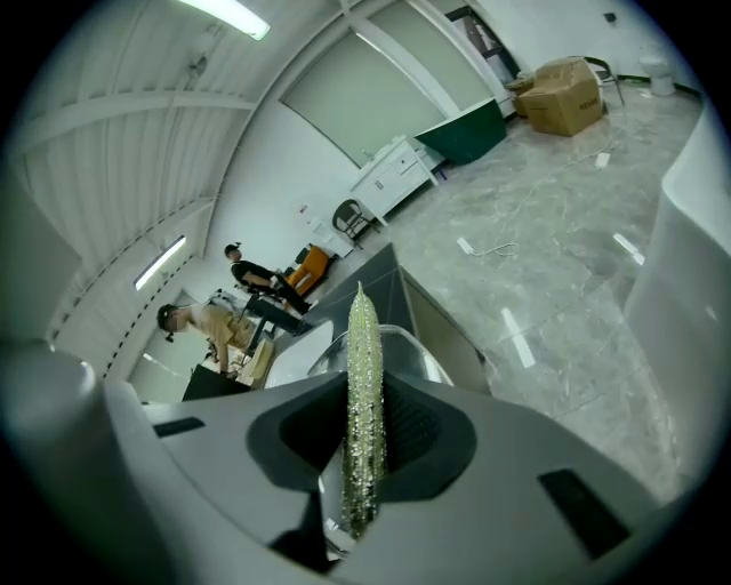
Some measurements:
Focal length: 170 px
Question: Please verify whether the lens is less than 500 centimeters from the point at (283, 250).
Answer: yes

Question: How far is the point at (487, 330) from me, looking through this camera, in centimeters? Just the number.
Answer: 77.0

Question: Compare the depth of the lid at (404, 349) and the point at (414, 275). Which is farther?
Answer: point at (414, 275)

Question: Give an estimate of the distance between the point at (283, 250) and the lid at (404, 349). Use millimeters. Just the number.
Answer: 3903

